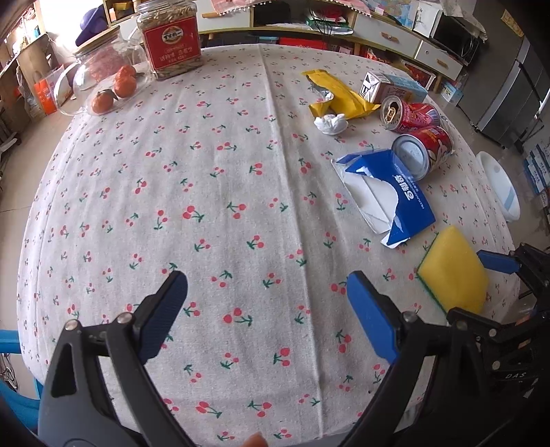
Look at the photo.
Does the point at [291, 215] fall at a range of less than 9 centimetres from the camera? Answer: Nope
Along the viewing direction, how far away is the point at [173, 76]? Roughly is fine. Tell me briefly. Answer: The depth is 26 centimetres.
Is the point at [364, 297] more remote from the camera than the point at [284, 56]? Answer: Nope
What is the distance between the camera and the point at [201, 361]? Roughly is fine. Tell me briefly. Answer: The depth is 11 centimetres.
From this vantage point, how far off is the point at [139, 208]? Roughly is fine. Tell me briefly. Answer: Roughly 16 centimetres from the viewpoint.
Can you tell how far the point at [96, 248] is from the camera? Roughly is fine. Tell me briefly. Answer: That's 14 centimetres.
